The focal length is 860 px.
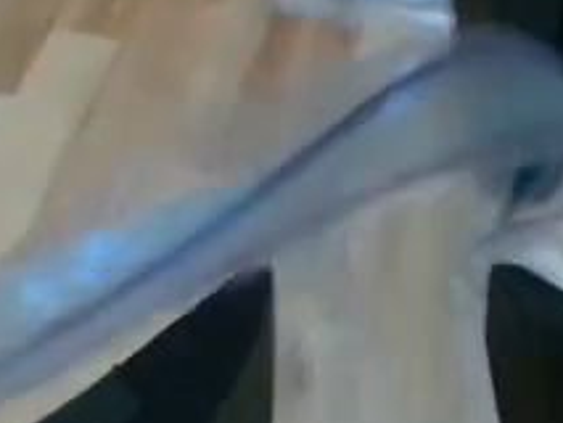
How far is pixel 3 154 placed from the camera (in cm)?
41.5

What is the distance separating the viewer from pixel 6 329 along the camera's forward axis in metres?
0.358

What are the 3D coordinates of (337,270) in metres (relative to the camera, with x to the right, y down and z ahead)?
(0.024, 0.026, 0.385)

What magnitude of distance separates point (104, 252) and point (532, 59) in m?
0.291

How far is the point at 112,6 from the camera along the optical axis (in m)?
0.487

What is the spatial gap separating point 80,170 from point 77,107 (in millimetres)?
42

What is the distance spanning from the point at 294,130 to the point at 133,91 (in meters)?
0.088

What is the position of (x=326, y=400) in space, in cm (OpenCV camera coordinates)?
(1.8, 7.5, 34.7)

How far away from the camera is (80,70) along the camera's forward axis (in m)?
0.453

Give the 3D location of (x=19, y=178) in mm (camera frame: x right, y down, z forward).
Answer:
(-124, -16, 407)

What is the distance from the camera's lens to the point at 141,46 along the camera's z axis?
0.468m

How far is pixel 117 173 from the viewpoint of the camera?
0.413 m

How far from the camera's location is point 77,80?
0.449 meters

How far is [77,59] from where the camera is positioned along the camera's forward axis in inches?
18.07

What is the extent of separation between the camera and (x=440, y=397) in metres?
0.349

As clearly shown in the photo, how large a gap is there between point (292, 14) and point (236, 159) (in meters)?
0.116
